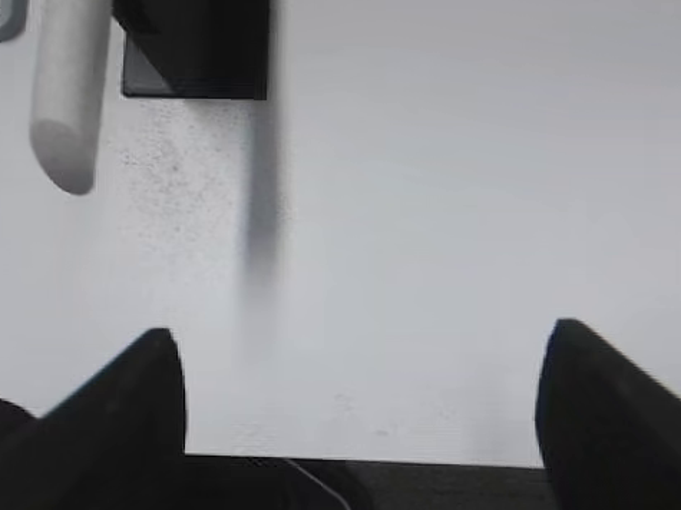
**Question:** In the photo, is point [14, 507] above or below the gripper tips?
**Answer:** below

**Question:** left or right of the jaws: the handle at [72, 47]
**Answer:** left

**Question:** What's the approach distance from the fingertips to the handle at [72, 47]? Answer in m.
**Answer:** 0.142 m

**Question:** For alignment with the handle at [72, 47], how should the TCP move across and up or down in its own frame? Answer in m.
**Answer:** left by 0.094 m, then up by 0.032 m

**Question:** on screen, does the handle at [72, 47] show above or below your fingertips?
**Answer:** above

